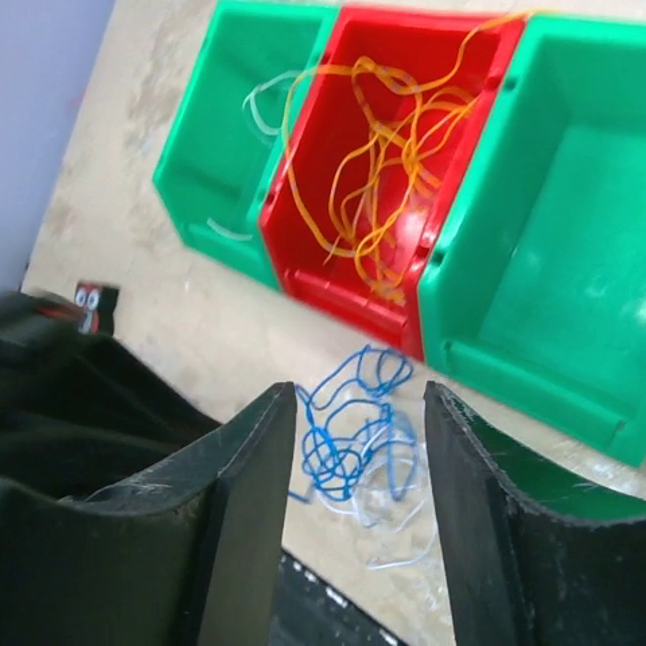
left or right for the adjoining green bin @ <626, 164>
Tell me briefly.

Right, no doubt.

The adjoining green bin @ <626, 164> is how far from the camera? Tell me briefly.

Its depth is about 11.4 inches.

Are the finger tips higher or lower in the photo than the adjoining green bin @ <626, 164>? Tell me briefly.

In the photo, the finger tips appear lower than the adjoining green bin @ <626, 164>.

